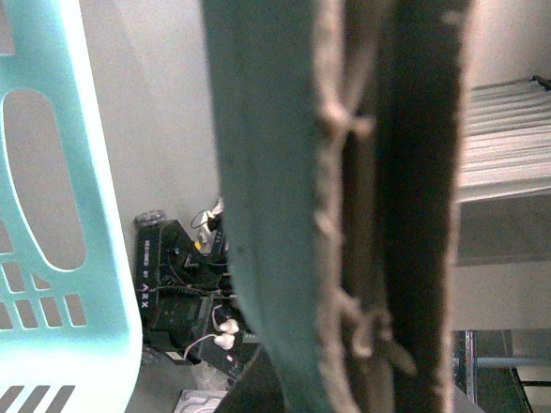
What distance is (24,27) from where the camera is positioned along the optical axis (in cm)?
18.3

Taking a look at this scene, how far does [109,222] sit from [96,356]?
9.7 centimetres

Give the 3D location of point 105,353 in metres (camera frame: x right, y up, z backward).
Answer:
(-0.109, -0.095, -0.240)

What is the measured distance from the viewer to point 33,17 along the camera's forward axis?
0.591 feet

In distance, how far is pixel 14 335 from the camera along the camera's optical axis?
0.247 m

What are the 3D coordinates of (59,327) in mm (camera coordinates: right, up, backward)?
(-143, -80, -248)

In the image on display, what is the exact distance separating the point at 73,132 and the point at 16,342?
0.154 meters

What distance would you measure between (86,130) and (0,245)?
0.108 m

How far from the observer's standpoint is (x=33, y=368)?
24.0cm

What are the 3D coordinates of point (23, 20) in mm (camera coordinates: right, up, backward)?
(-123, 91, -182)

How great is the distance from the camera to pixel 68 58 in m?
0.183

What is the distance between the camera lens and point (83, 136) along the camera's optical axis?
0.636 feet

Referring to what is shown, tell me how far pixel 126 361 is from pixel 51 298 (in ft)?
0.213

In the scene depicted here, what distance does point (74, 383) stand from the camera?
9.20 inches

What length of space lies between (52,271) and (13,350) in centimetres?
6.7

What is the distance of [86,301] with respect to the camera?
0.233 meters

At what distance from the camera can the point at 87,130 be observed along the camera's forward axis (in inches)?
7.61

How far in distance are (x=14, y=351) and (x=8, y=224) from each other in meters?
0.089
